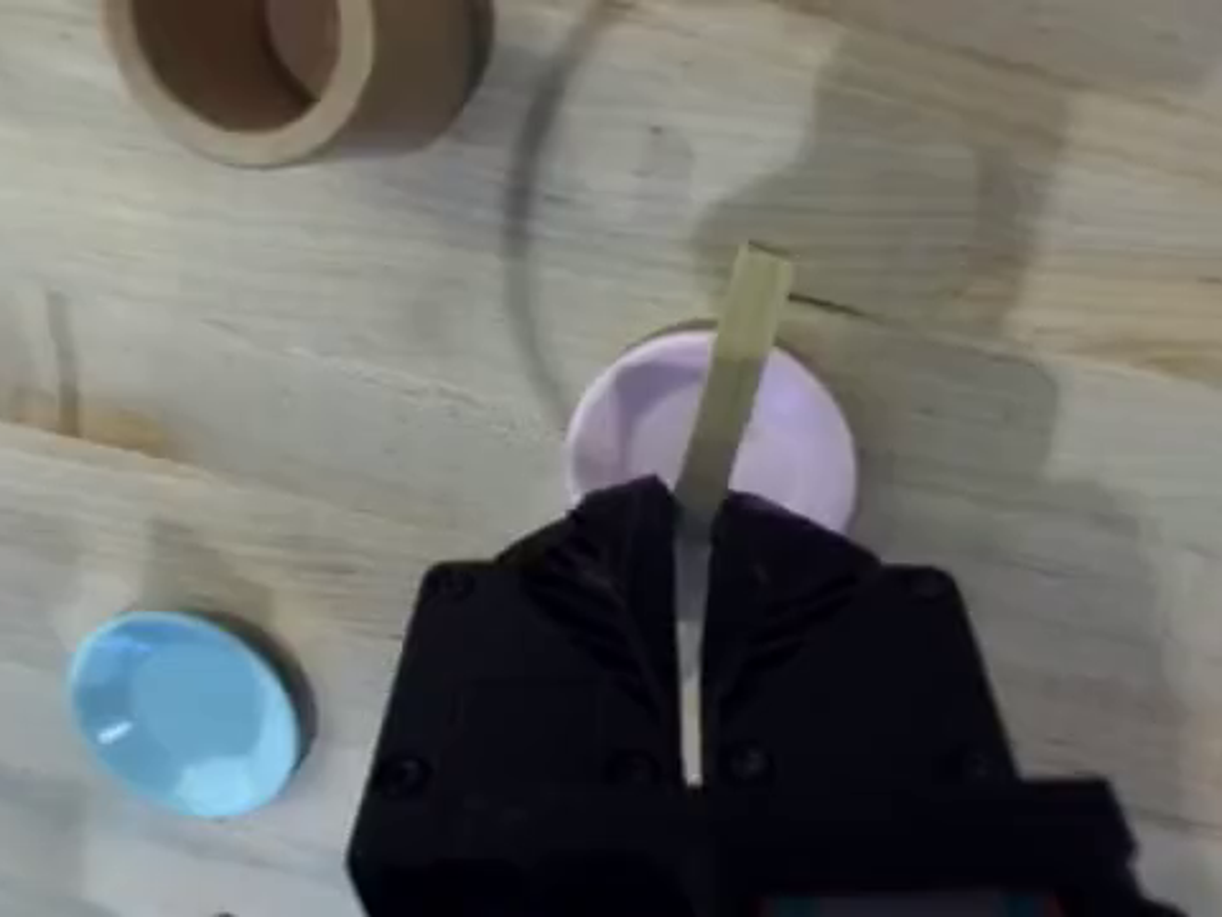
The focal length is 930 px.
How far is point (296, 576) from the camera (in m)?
0.29
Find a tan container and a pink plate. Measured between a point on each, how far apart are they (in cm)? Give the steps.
Tan container: at (278, 80), depth: about 23.0 cm
Pink plate: at (642, 398), depth: about 25.2 cm
Gap in the image plane: about 11.8 cm
Depth gap = 25.2 - 23.0 = 2.2 cm
Total distance = sqrt(gap in the image plane^2 + depth gap^2) = sqrt(11.8^2 + 2.2^2) = 12.0 cm
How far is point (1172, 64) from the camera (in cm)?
21.6
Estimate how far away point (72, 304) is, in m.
0.27
